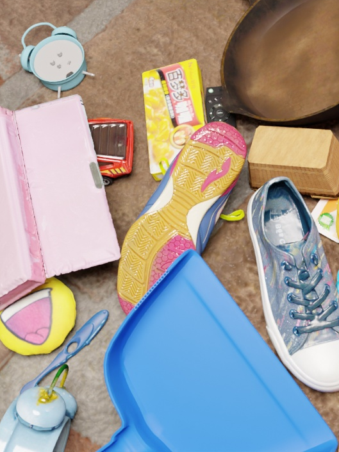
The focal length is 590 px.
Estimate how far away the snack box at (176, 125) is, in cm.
74.6
